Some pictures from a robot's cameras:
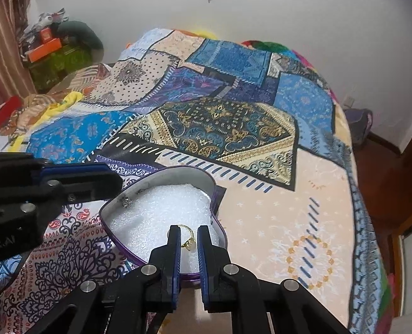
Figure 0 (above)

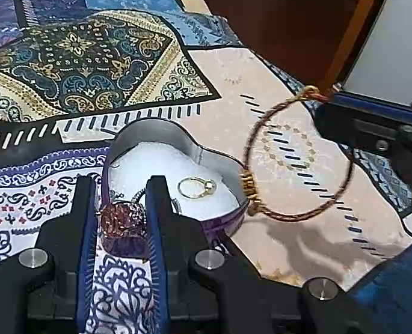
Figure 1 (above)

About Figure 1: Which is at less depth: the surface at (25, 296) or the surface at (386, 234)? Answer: The surface at (25, 296)
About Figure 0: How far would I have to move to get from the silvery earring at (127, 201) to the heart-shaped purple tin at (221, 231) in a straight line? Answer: About 0.08 m
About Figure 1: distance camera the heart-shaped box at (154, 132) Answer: About 0.27 m
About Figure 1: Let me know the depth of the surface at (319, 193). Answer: About 0.30 m
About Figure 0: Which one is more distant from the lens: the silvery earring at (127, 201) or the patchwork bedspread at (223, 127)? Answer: The patchwork bedspread
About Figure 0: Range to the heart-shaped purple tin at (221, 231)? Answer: About 0.13 m
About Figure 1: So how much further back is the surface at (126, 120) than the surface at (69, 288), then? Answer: About 0.22 m
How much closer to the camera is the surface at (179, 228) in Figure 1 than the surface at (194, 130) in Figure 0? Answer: 0.15 m
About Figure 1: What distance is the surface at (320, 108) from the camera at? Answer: About 0.17 m
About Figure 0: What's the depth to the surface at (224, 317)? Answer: About 0.11 m
